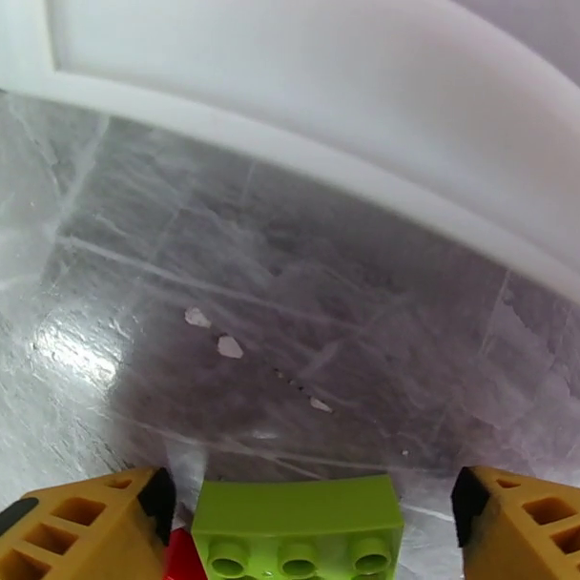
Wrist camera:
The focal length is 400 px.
**A tool is carried from the lime green lego at x=329, y=530 straight over to the red lego at x=184, y=565. Does it head right or left in the picture? Return JSON.**
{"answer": "left"}

**If I put my fingers on the left side of the red lego at x=184, y=565, from the camera's view, are they between the red lego at x=184, y=565 and the lime green lego at x=329, y=530? Return JSON.**
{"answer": "no"}

